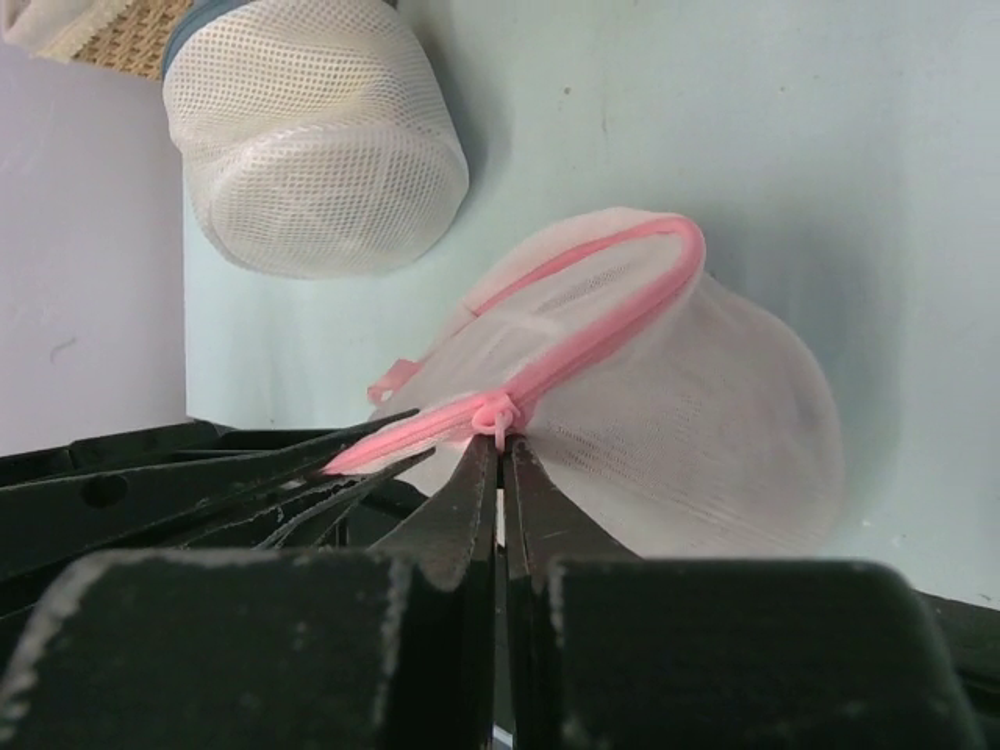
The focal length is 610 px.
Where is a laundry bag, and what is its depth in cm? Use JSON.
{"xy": [314, 136], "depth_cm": 31.0}
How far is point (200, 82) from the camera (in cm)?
36.4
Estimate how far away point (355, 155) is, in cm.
32.0
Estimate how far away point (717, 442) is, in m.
0.194
